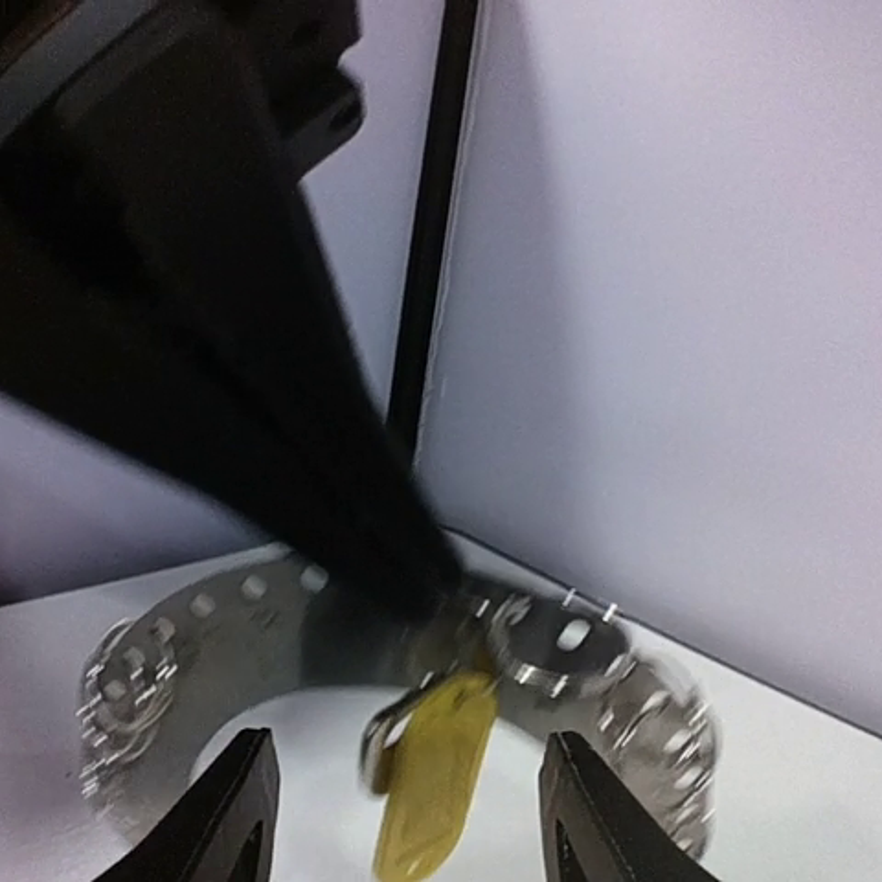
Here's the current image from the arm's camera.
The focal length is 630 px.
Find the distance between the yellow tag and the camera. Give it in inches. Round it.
4 inches
